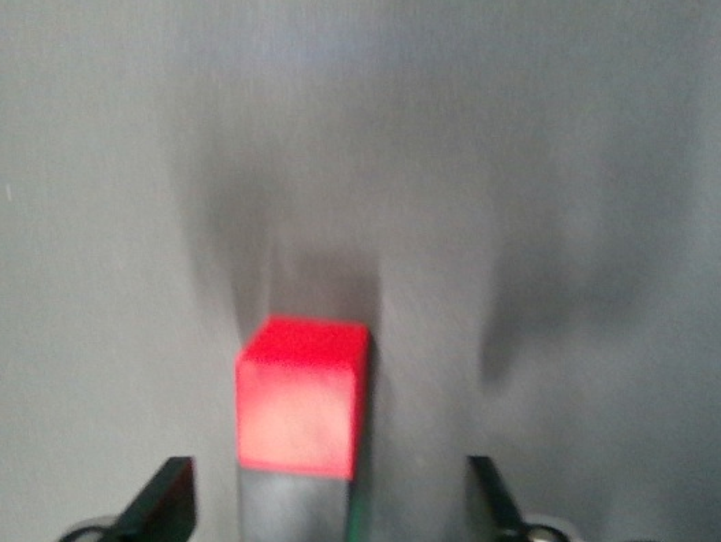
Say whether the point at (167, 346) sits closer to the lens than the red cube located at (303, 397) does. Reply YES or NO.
NO
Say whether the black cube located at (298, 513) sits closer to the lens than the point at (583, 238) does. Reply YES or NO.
YES
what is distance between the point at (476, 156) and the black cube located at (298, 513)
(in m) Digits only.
0.115
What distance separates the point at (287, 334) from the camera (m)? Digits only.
0.158
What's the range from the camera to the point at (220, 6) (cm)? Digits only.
15.5
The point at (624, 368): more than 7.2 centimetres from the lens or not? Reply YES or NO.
YES
